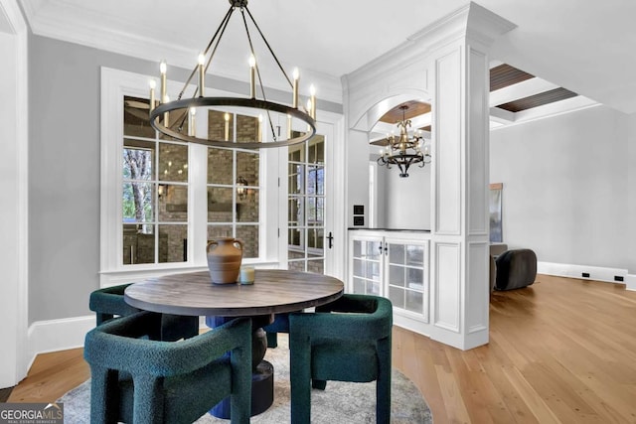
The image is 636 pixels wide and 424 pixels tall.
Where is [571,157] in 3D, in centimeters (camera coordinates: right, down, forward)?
(467, -101, 658)

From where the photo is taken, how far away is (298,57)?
3871 millimetres

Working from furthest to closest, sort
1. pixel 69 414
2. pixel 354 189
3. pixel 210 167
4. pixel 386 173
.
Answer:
pixel 386 173
pixel 354 189
pixel 210 167
pixel 69 414

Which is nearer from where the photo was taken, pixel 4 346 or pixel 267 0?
pixel 4 346

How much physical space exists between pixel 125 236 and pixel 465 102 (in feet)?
11.0

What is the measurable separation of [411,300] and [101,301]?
277 cm

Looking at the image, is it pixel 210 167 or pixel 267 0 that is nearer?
pixel 267 0

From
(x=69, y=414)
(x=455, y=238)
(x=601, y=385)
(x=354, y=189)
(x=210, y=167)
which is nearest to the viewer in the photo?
(x=69, y=414)

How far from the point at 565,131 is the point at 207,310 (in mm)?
7436

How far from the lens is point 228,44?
3.59 meters

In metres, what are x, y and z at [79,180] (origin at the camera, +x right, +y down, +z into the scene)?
(-2.09, -0.28, 3.13)

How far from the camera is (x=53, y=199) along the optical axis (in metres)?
3.02

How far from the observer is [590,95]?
508 cm

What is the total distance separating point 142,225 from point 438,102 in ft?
10.1

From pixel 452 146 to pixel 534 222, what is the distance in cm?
498

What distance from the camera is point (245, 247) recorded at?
13.3ft

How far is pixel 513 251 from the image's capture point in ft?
18.3

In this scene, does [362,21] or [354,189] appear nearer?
[362,21]

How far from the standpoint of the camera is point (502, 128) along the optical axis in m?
7.59

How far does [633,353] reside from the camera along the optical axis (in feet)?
9.89

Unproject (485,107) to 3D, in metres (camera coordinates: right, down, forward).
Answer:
(1.54, -0.96, 3.28)

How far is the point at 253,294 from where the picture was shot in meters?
1.84

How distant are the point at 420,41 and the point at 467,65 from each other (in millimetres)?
586
